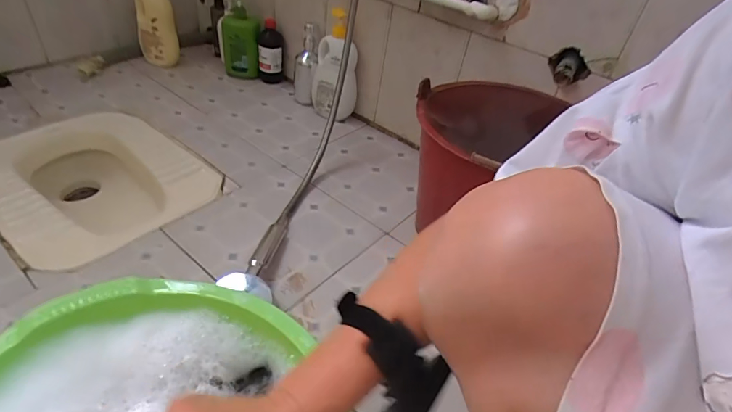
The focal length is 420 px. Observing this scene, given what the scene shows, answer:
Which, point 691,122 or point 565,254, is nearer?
point 565,254

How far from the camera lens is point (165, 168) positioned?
0.90m

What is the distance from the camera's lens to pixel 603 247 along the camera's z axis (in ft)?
0.65

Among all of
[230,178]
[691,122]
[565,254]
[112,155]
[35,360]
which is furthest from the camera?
[112,155]

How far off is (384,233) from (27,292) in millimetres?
592

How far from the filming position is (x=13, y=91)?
3.407ft

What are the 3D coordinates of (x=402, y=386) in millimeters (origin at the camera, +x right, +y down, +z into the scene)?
(28, 139, 329)

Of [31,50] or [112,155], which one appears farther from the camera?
[31,50]

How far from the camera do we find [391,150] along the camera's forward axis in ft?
3.47

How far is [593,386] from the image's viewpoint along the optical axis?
200 mm

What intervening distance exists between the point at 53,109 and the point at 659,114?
1.22 m

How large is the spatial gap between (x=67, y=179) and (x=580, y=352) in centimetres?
116.0

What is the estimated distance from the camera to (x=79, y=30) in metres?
1.14

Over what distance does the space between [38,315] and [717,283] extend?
1.765ft

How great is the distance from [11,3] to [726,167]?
1.41m

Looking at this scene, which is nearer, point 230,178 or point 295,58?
point 230,178

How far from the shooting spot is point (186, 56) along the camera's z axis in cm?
127.7

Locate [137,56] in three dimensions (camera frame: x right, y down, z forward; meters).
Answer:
(-0.695, -0.452, 1.263)

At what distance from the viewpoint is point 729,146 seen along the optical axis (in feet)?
0.66

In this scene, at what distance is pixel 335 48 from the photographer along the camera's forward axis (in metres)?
1.04

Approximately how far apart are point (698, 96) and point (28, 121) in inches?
48.74

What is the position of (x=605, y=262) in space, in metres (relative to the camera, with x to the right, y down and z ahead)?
(0.109, 0.026, 0.196)

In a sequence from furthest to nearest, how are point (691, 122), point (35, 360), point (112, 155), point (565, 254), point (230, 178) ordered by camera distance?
point (112, 155), point (230, 178), point (35, 360), point (691, 122), point (565, 254)
